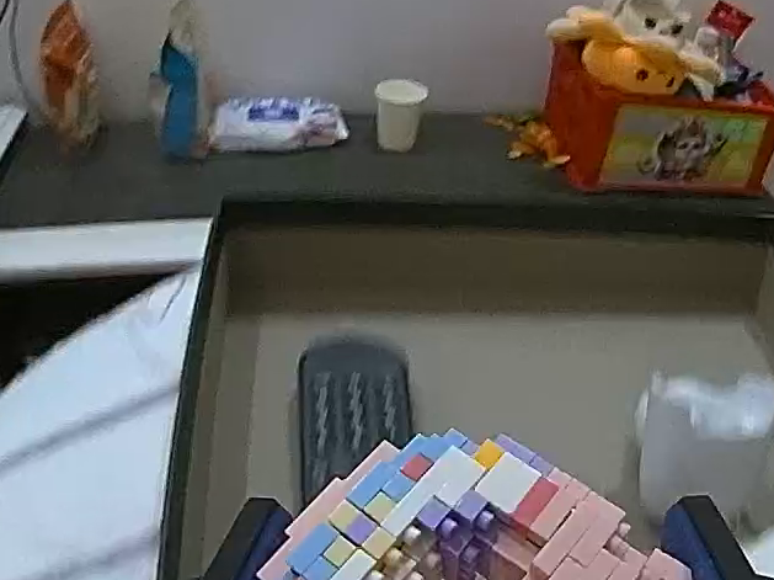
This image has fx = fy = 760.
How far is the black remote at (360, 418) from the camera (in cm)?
29.2
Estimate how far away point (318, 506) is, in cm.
10.1
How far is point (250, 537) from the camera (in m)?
0.10
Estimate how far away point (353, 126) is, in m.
1.14
